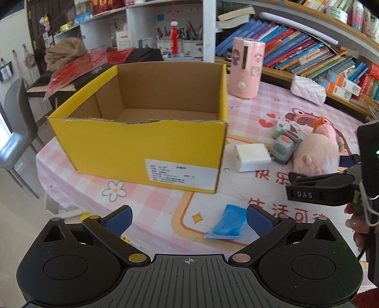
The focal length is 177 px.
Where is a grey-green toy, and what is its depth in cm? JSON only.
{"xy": [283, 148], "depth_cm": 25.9}
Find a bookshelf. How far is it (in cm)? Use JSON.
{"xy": [307, 54], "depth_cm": 45.5}
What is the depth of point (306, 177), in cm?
18.2
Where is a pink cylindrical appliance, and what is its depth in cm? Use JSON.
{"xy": [247, 67], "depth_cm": 37.1}
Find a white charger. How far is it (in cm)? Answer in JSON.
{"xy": [252, 157], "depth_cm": 25.3}
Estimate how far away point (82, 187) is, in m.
0.246
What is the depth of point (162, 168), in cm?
21.7
